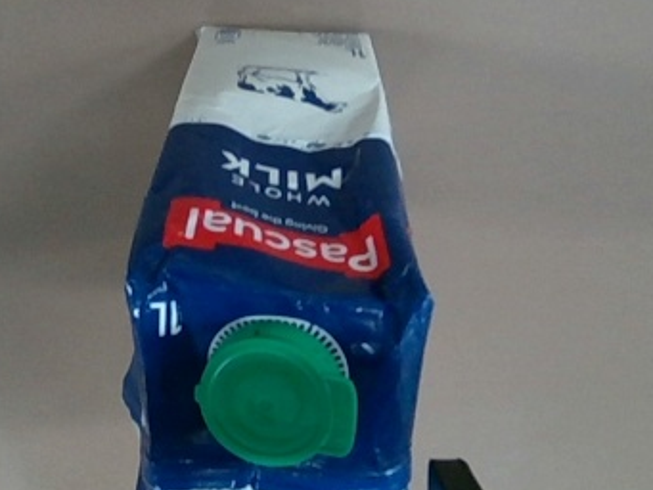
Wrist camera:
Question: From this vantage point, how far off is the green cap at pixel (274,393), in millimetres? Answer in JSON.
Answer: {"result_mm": 158}

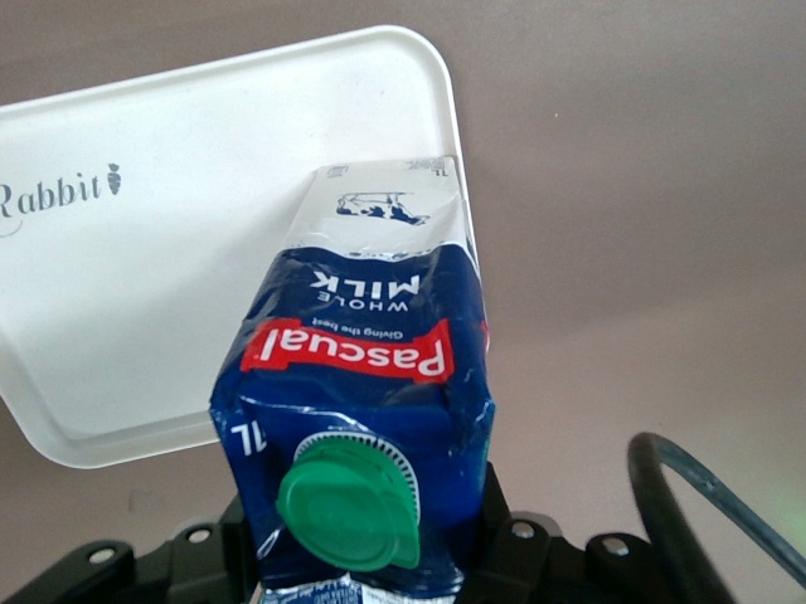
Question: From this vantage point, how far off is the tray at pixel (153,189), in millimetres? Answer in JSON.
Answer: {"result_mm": 275}

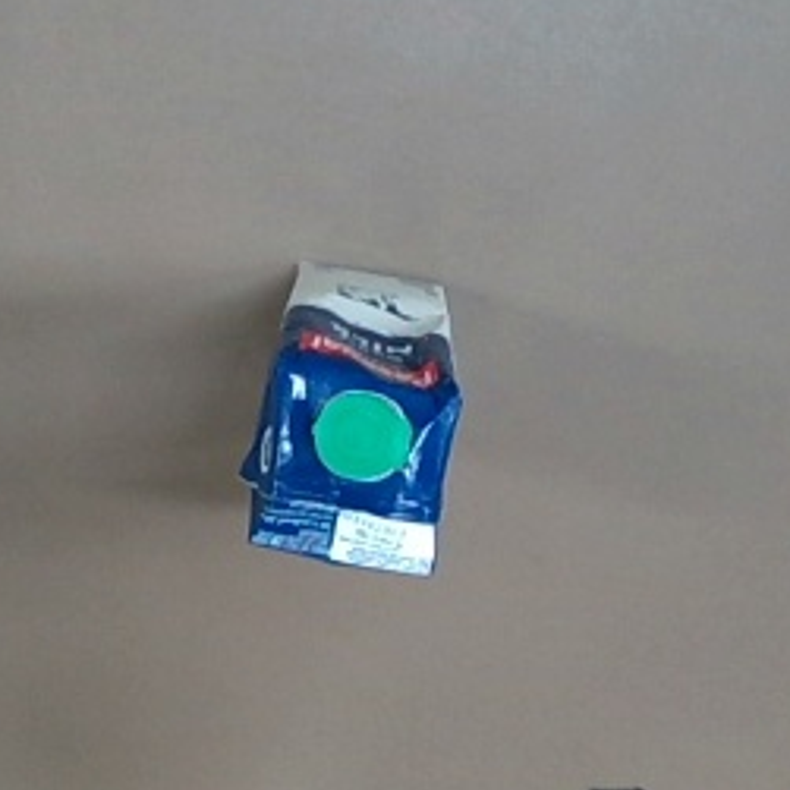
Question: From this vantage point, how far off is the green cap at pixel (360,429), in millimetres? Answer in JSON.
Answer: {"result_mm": 437}

